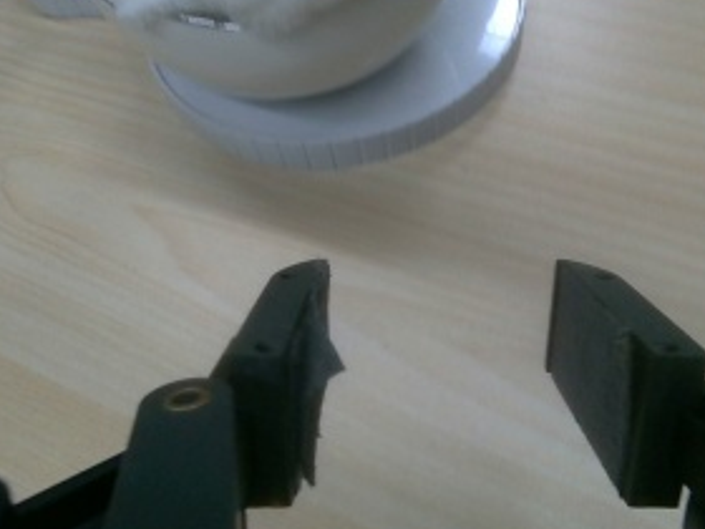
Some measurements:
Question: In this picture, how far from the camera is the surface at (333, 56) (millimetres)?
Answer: 167 millimetres.

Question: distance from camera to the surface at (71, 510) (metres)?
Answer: 0.064 metres.

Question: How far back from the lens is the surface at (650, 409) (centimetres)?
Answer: 7.0 centimetres.

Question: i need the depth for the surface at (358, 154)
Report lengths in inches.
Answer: 8.2 inches.

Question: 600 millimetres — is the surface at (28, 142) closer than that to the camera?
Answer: Yes.

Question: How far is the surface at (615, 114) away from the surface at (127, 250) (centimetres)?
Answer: 19.3 centimetres.

